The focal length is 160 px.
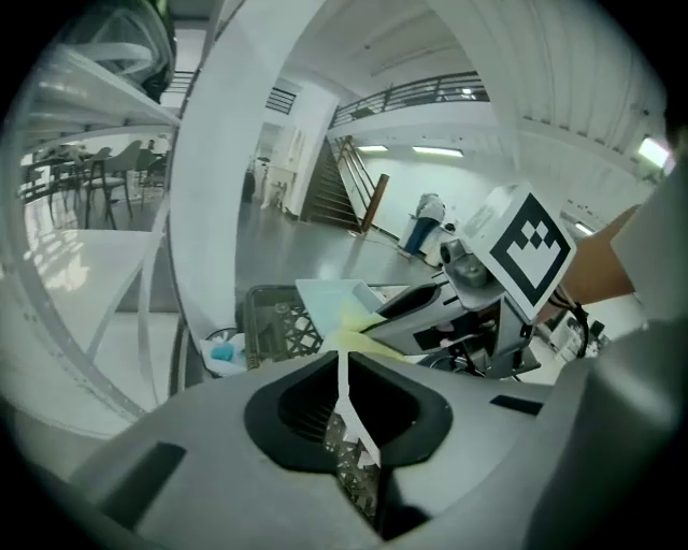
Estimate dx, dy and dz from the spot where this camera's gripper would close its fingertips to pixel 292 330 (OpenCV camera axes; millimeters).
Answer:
(-102, 59, 179)

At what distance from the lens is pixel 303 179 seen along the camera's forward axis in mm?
2259

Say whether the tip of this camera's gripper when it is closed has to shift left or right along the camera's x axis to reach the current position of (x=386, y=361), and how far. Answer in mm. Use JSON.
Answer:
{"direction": "right", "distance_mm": 19}

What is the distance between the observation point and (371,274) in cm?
196.7

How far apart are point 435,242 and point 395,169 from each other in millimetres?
2255

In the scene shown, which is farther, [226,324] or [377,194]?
[377,194]

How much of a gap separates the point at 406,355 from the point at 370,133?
4883 mm

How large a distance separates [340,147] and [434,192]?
2.94 metres

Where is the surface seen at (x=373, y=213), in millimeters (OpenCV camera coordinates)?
(621, -1170, 3148)

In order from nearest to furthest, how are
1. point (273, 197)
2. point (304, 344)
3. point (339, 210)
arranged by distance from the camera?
point (304, 344) → point (273, 197) → point (339, 210)

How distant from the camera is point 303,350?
0.26 meters

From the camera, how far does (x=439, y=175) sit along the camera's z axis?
294.6 cm

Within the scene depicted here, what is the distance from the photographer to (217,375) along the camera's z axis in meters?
0.42

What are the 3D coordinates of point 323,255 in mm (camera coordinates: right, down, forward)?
(-245, -196, 1985)

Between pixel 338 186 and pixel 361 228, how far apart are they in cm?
124.2

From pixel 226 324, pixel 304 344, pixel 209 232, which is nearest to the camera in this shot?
pixel 304 344

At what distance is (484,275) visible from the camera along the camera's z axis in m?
0.10

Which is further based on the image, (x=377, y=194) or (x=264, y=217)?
(x=377, y=194)

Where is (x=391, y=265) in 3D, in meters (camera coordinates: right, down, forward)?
(0.736, -0.076, 2.378)

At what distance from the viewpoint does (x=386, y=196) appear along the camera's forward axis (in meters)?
3.91

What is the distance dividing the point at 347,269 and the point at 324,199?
1.86 meters

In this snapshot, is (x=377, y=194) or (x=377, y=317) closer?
(x=377, y=317)

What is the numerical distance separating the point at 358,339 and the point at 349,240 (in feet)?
8.65

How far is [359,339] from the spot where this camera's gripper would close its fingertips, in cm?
2.8

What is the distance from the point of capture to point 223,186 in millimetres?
421

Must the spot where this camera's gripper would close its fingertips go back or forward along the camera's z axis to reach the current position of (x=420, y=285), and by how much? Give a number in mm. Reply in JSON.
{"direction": "forward", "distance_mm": 62}

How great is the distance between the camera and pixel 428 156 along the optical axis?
9.970 feet
